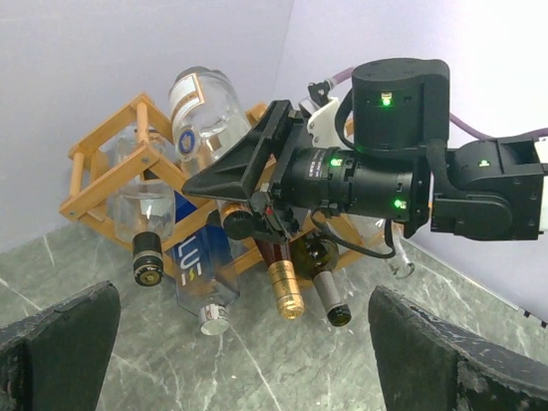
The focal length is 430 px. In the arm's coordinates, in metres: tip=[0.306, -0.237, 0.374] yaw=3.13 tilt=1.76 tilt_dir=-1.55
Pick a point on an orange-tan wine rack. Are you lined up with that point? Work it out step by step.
Orange-tan wine rack: at (83, 208)
Going straight down, the gripper lands: below the image
Offset right in the image: about -0.158 m
Offset up in the image: about 0.276 m
Image right, in the arm's axes = (cos(yaw), sin(yaw)) = (cos(3.13), sin(3.13)) = (-1.000, 0.012)
Image up, in the arm's axes = (-sin(yaw), cos(yaw)) = (-0.012, -1.000)
Move = offset right * image right + offset up * image up = -0.158 * (-1.000, 0.012) + 0.276 * (-0.012, -1.000) = (0.155, -0.278) m
Goal = tip + move = (0.306, -0.237) + (0.155, -0.278) = (0.461, -0.515) m
Distance to move = sqrt(0.155^2 + (-0.278)^2) = 0.318 m
Lined up (within 0.02 m)? 0.318 >= 0.02, so no
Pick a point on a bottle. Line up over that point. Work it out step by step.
Bottle: at (315, 253)
Going straight down, the gripper lands: below the image
Offset right in the image: about 0.124 m
Offset up in the image: about 0.332 m
Image right, in the arm's axes = (cos(yaw), sin(yaw)) = (cos(3.13), sin(3.13)) = (-1.000, 0.012)
Image up, in the arm's axes = (-sin(yaw), cos(yaw)) = (-0.012, -1.000)
Move = offset right * image right + offset up * image up = 0.124 * (-1.000, 0.012) + 0.332 * (-0.012, -1.000) = (-0.128, -0.331) m
Goal = tip + move = (0.306, -0.237) + (-0.128, -0.331) = (0.178, -0.568) m
Distance to move = sqrt((-0.128)^2 + (-0.331)^2) = 0.355 m
Lined up before moving (within 0.02 m)? 0.355 >= 0.02, so no
